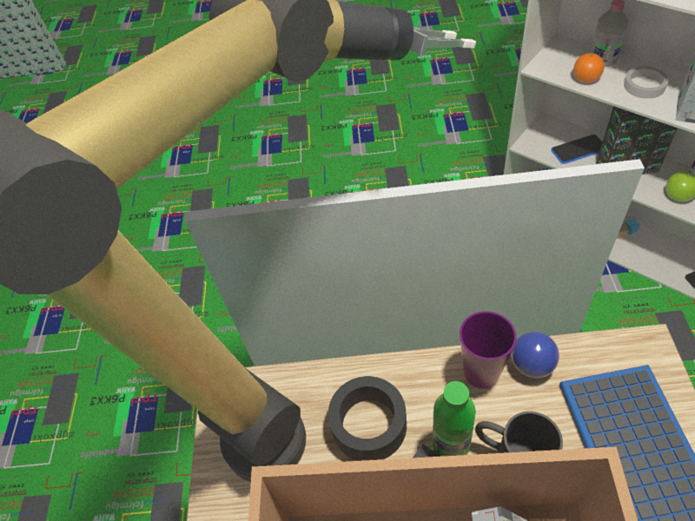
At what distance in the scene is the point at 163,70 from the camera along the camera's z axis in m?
0.481

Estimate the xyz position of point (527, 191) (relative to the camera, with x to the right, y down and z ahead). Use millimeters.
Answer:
(293, -112, 994)

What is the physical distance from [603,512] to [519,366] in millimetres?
232

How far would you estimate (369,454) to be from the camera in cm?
82.2

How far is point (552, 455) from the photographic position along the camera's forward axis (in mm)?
662

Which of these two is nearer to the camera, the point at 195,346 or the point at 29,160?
the point at 29,160

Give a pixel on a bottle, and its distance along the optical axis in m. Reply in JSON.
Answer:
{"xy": [453, 420], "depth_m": 0.737}

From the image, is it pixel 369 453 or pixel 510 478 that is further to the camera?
pixel 369 453

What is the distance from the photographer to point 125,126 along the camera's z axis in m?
0.434

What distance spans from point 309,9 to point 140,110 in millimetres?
252

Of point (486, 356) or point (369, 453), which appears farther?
point (486, 356)

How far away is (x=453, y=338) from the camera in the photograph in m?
1.363

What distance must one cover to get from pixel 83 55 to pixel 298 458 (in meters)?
2.667

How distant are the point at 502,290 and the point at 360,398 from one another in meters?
0.462

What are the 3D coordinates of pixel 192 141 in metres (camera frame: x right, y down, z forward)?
(-0.618, -0.476, 2.436)

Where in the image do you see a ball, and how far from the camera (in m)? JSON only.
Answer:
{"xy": [535, 354], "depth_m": 0.852}

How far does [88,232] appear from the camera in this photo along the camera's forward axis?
39.2 cm

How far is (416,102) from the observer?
8.005 feet

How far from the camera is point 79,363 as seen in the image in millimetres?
1866
